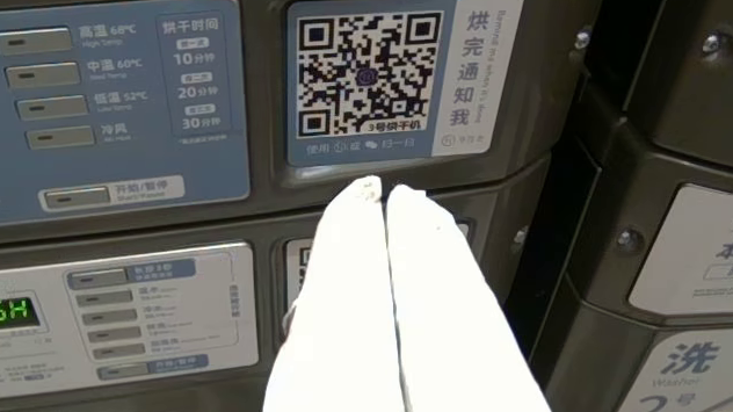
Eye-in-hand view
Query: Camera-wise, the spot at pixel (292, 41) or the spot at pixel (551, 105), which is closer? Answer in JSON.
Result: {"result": "spot at pixel (292, 41)"}
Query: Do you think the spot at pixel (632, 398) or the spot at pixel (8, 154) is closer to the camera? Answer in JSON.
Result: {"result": "spot at pixel (8, 154)"}
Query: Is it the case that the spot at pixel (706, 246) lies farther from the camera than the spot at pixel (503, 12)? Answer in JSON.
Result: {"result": true}
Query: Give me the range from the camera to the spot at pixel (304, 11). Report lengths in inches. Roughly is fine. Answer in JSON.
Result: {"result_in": 12}
